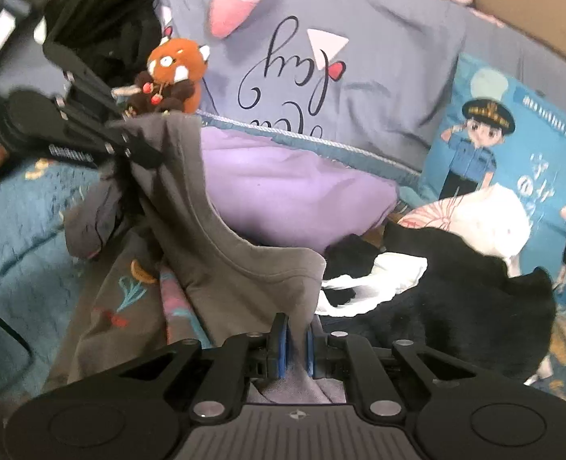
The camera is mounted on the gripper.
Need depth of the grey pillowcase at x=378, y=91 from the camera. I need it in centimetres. Estimated at 56.4 centimetres.
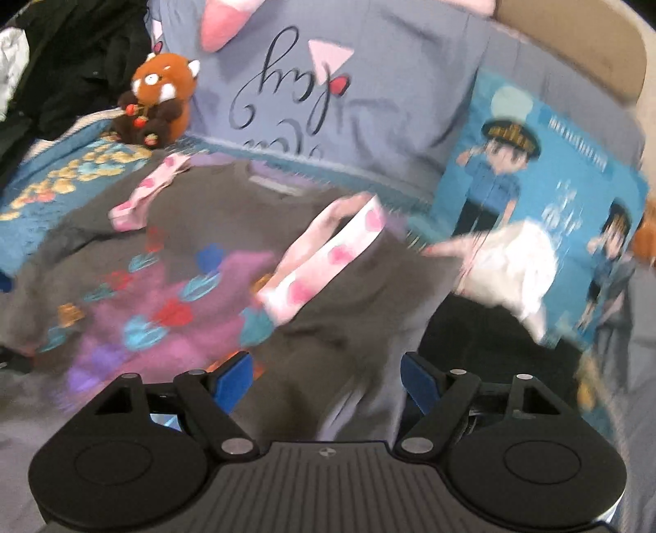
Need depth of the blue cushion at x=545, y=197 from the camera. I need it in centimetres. Estimated at 36.5 centimetres.
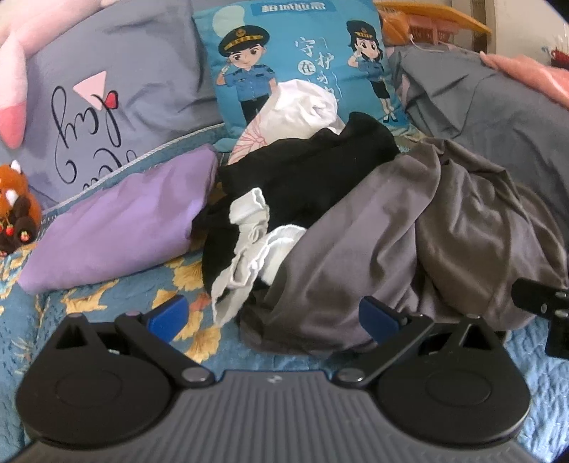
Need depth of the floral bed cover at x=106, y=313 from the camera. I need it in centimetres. Estimated at 26.2 centimetres.
